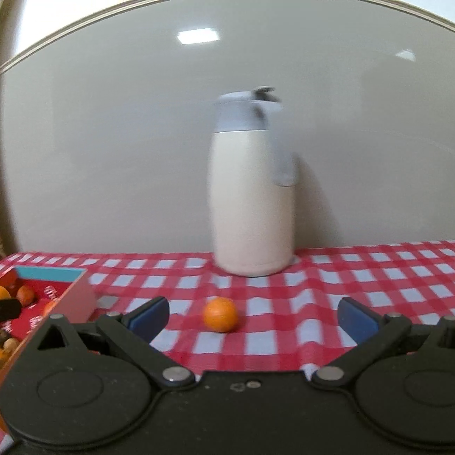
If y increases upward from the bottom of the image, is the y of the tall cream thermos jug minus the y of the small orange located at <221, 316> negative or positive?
positive
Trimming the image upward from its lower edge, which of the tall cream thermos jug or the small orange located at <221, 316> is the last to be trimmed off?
the tall cream thermos jug
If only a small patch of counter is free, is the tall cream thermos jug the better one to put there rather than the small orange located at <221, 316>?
no
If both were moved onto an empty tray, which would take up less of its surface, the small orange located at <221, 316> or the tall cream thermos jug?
the small orange
